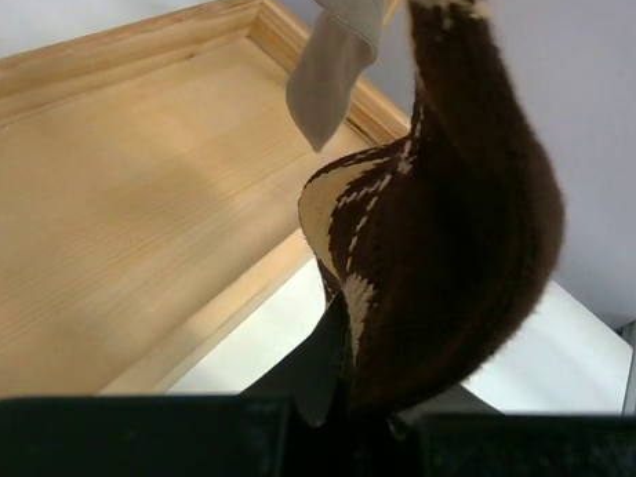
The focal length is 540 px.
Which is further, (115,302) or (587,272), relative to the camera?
(587,272)

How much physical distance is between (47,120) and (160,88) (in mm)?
103

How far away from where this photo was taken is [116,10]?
20.87 inches

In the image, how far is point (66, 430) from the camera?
0.035 m

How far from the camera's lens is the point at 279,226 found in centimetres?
44.9

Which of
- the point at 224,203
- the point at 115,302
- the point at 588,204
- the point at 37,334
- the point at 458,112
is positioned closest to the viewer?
the point at 458,112

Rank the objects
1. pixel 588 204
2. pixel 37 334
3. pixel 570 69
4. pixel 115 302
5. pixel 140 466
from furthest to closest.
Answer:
pixel 588 204, pixel 570 69, pixel 115 302, pixel 37 334, pixel 140 466

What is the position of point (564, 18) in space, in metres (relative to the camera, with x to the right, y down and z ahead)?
(0.226, -0.202, 0.474)

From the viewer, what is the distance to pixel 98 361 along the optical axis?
33.4 cm

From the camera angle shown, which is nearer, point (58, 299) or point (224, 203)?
point (58, 299)

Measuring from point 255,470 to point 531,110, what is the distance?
56.5 cm

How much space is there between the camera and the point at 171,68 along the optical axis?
50.3 cm

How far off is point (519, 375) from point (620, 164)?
0.769 ft

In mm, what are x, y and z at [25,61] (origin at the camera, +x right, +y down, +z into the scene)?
(-200, -122, 381)

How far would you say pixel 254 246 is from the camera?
42.8cm

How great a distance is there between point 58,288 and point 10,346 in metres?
0.044

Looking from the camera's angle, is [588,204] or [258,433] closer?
[258,433]

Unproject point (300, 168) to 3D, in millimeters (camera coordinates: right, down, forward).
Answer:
(-16, -64, 497)

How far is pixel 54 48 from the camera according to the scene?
1.304 ft

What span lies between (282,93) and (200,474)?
0.542 metres

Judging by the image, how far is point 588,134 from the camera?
0.514 meters

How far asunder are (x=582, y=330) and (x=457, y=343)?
542mm

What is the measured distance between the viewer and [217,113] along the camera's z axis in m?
0.496
